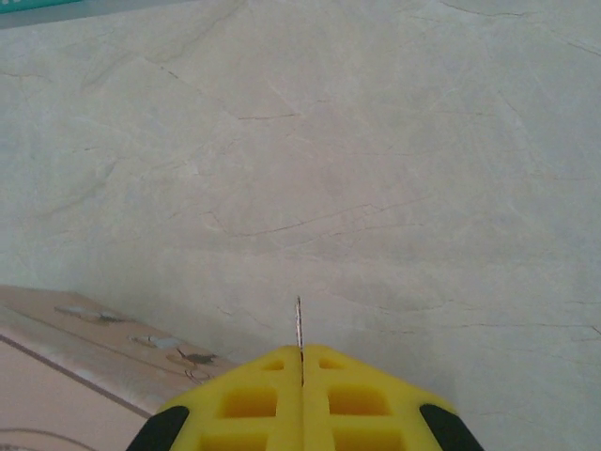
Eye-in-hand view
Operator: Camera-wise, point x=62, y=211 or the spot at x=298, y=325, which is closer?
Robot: I'd say the spot at x=298, y=325.
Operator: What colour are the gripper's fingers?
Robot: Yellow, with black parts
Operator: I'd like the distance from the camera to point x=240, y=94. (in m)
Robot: Estimated at 0.216 metres.
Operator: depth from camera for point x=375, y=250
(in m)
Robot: Roughly 0.175 metres.
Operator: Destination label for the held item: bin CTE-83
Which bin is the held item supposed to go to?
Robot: It should go to bin CTE-83.
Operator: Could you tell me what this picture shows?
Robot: A gripper with a thin metal piece at its tip is above a pale, marble-like surface, with a worn pinkish object at the lower left and a bit of something teal in the top left corner.
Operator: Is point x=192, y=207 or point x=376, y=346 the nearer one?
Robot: Point x=376, y=346 is the nearer one.
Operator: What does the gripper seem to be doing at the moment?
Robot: It seems to be holding a thin metal object between its closed fingers.
